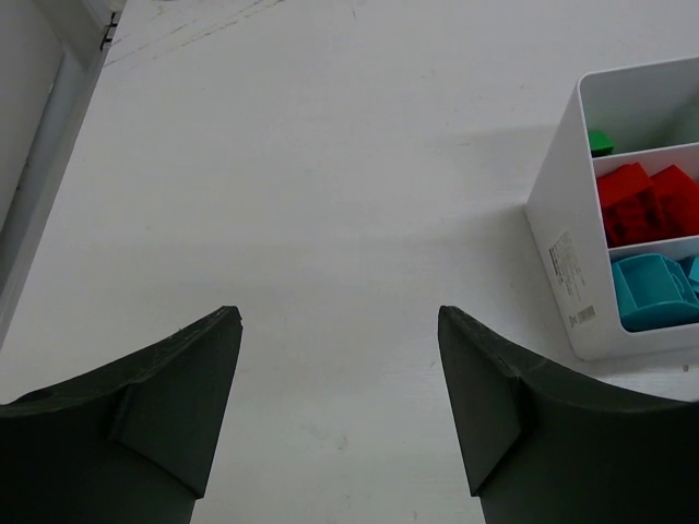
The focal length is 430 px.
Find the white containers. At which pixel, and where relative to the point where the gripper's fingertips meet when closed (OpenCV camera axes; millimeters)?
[565, 236], offset (155, -39, 148)

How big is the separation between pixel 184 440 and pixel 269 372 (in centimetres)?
22.6

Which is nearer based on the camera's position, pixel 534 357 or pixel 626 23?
pixel 534 357

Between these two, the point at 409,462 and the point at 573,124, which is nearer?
the point at 573,124

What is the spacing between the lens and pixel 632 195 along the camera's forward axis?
24.9cm

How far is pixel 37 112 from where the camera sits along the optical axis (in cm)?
52.9

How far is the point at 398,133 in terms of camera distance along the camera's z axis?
0.42 metres

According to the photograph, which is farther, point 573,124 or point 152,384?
point 573,124

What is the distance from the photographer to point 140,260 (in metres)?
0.37

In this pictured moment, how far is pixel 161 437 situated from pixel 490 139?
1.289 feet

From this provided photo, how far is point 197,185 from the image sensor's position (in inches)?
15.95

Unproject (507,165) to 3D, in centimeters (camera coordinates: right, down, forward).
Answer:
(14.2, -9.5, 39.1)

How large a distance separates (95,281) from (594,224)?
1.272ft

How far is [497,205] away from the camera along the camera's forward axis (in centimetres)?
37.4

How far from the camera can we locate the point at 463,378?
0.376 feet

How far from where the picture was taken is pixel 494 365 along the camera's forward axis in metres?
0.09

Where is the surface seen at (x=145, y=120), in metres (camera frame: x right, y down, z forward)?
(-0.218, -0.156, 0.448)

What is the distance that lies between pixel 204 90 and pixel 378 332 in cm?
33.0
